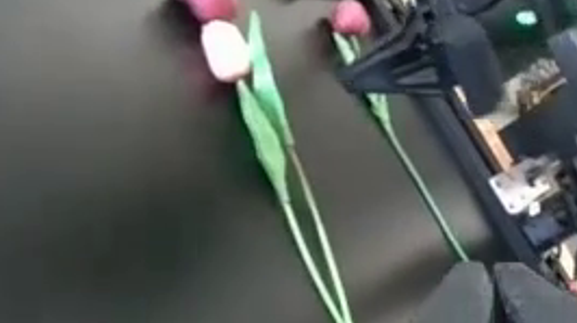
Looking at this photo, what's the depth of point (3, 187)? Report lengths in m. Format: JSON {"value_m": 0.397}
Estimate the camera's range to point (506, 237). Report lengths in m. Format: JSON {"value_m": 0.802}
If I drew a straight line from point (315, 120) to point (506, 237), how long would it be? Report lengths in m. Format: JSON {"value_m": 0.305}
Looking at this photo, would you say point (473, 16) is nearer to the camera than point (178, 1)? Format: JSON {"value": true}
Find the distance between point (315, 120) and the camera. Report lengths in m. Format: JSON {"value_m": 0.648}
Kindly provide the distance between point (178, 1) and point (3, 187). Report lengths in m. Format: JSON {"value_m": 0.255}
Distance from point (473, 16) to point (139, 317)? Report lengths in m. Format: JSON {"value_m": 0.281}
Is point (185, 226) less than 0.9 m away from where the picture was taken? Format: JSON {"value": true}
